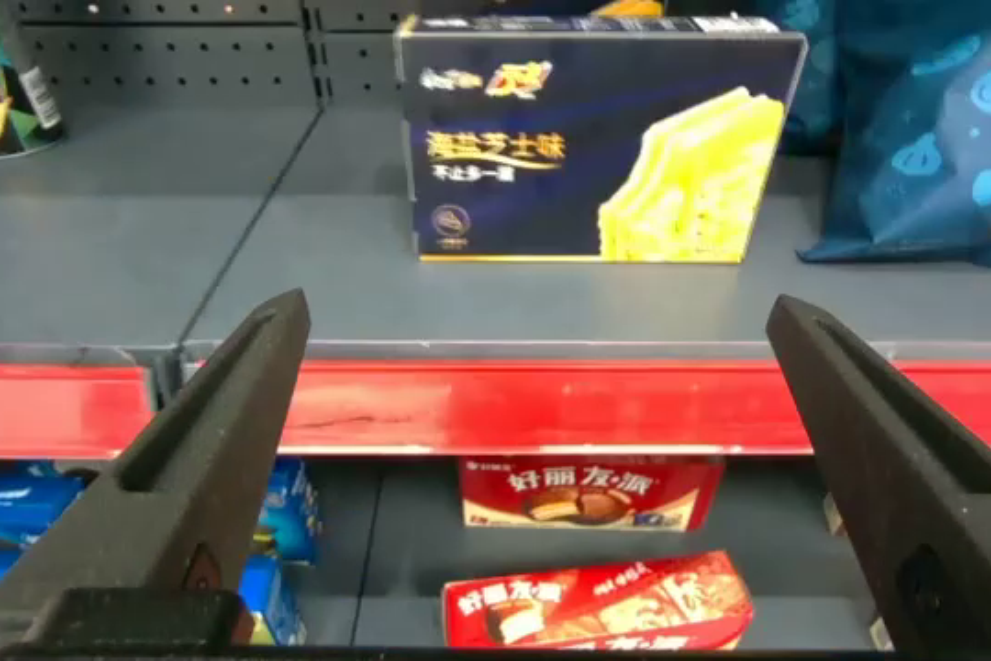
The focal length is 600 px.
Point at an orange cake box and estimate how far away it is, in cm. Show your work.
Pixel: (652, 604)
Endpoints: (443, 600), (749, 600)
Apparent size = 749 − 443 = 306 px
Physical size ≈ 25.0 cm
Distance = focal length × physical size / apparent size = 600 × 25.0 / 306 = 49.0 cm
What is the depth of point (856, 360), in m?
0.102
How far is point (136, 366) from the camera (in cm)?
25.3
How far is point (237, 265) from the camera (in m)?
0.297
